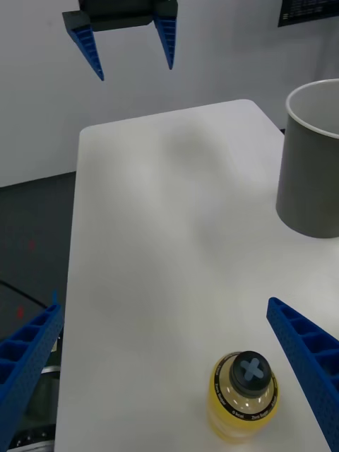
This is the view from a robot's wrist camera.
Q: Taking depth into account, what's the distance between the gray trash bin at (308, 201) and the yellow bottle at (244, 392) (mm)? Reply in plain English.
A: The distance is about 383 millimetres.
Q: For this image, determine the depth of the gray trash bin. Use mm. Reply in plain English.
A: Depth: 493 millimetres.
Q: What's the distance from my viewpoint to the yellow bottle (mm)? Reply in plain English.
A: It's 213 millimetres away.
